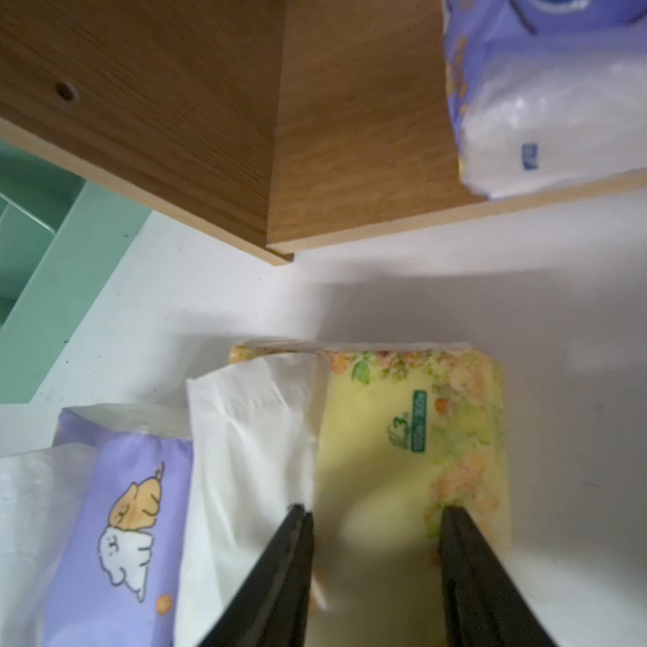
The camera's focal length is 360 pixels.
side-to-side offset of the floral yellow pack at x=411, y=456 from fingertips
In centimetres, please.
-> 1.1 cm right
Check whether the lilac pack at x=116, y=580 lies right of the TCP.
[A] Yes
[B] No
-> B
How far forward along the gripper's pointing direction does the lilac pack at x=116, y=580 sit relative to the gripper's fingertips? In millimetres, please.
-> 10 mm
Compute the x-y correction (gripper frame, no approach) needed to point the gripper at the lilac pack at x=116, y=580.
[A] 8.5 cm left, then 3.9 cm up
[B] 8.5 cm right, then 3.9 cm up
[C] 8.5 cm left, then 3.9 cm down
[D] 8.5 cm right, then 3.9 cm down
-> C
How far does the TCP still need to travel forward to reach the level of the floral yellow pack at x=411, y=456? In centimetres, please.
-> 0.6 cm
